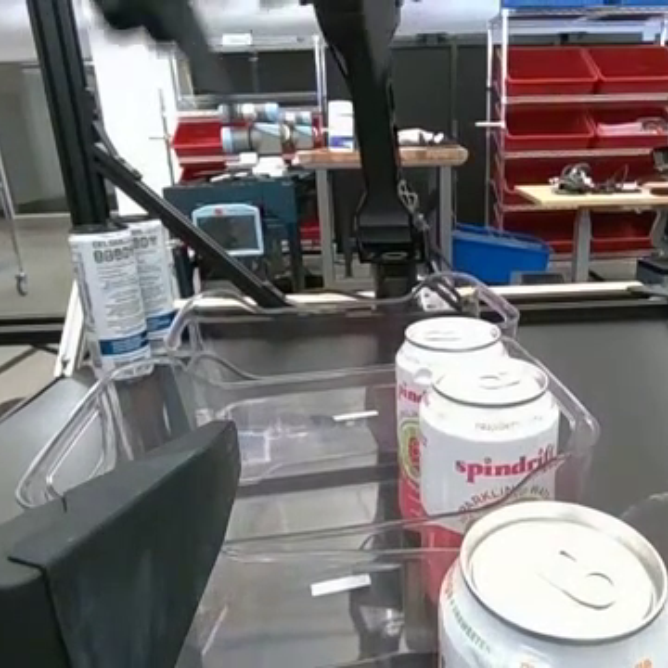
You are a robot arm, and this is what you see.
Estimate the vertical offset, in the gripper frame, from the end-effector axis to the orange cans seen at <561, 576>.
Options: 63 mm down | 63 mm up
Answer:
63 mm down
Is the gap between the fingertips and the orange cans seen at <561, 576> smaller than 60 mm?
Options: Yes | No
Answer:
No
